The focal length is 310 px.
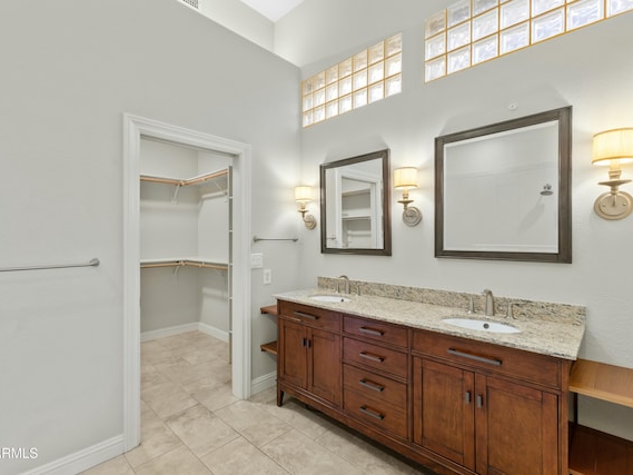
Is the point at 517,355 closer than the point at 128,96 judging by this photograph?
Yes

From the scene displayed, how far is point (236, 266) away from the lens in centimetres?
287

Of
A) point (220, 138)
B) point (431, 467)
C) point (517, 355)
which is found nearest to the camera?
point (517, 355)

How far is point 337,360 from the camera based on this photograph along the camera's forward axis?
2.25 m

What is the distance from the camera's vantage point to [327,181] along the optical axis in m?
3.10

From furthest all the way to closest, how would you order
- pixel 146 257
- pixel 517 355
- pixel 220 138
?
pixel 146 257 → pixel 220 138 → pixel 517 355

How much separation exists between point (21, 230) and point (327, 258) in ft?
7.37

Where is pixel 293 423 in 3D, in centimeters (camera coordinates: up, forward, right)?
(-145, 244, -18)

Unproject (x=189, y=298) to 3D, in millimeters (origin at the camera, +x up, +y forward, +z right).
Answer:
(-939, 4783, -1946)

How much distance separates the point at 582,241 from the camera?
1785 millimetres

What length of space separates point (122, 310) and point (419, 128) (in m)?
2.55

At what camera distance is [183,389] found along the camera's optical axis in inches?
117

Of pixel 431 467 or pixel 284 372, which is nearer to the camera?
pixel 431 467

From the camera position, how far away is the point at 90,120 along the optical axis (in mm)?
1993

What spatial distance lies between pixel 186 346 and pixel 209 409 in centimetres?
173

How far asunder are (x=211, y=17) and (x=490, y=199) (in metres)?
3.31

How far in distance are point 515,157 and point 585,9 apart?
2.82ft

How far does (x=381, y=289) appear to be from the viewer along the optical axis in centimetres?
268

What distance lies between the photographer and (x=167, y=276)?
4523 mm

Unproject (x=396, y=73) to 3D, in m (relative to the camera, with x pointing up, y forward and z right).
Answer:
(1.37, 2.62, 0.67)

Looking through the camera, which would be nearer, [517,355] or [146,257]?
[517,355]

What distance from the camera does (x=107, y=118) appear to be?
6.76 feet

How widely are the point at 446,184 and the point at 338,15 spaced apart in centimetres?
207
